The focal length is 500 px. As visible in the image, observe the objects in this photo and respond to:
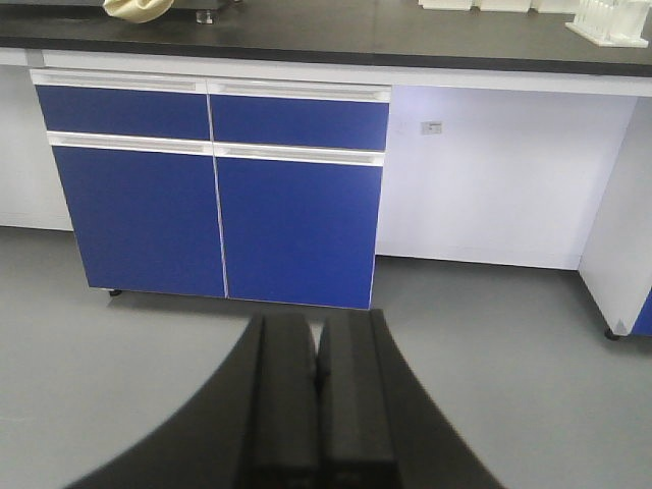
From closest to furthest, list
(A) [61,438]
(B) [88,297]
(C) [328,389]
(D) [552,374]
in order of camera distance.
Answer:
1. (C) [328,389]
2. (A) [61,438]
3. (D) [552,374]
4. (B) [88,297]

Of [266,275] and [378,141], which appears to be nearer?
[378,141]

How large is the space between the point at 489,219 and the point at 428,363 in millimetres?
508

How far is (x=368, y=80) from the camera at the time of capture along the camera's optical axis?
3.297ft

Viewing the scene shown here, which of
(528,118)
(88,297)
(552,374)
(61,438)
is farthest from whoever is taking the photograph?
(88,297)

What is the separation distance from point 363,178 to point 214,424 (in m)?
1.071

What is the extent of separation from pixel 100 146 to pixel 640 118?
1.327 m

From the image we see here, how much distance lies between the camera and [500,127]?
1374 mm

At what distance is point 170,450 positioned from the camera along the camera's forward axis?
6.8 centimetres

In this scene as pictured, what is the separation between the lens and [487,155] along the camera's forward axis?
1417mm

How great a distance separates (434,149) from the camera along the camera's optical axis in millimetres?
1428

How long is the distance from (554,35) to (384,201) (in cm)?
62.9

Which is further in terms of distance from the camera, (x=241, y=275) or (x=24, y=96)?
(x=24, y=96)

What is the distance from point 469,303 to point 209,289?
0.742m

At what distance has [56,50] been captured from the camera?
3.431 feet

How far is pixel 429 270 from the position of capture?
1.586 metres

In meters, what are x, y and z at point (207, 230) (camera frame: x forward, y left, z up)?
(1.243, 0.268, -0.019)

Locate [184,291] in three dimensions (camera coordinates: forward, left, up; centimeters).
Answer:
(134.6, 35.0, -18.5)

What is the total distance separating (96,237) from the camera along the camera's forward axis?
129.4 cm

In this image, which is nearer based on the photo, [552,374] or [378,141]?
[378,141]

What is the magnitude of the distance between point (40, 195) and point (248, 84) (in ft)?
3.226

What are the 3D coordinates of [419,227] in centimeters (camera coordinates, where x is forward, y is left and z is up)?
(156.3, -32.7, -1.4)

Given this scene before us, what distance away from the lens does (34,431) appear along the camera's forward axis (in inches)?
42.55
